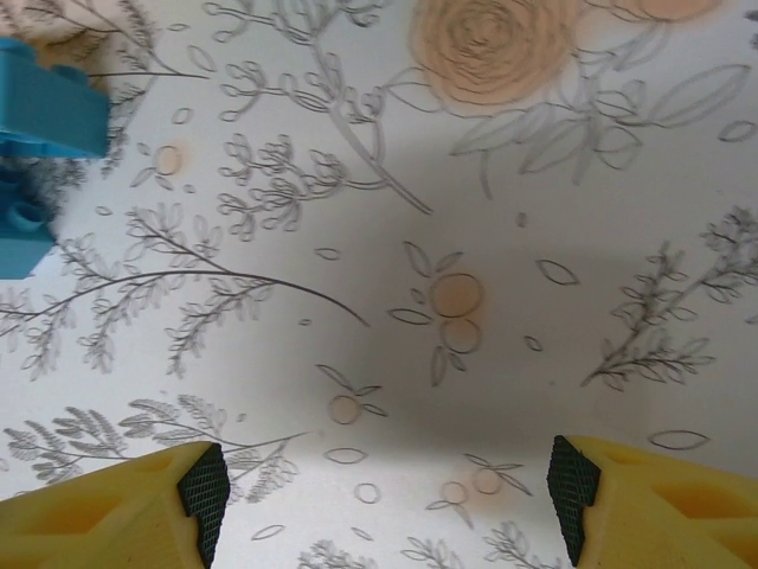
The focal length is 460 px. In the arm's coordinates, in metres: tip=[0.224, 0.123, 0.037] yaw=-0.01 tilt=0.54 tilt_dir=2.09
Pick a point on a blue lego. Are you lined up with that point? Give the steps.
Blue lego: pixel (53, 117)
Going straight down, the gripper lands at: (416, 425)
Offset right in the image ≈ -0.095 m
Offset up in the image ≈ 0.083 m
Image right, in the arm's axes = (cos(yaw), sin(yaw)) = (cos(-0.01), sin(-0.01)) = (1.000, -0.010)
Image up, in the arm's axes = (-sin(yaw), cos(yaw)) = (0.010, 1.000)
Move = offset right × image right + offset up × image up = -0.095 × (1.000, -0.010) + 0.083 × (0.010, 1.000) = (-0.094, 0.084) m
New position = tip + move = (0.224, 0.123) + (-0.094, 0.084) = (0.130, 0.207) m
Length of the move = √((-0.094)² + 0.084²) = 0.126 m
Lined up (within 0.02 m)? 0.126 ≥ 0.02, so no
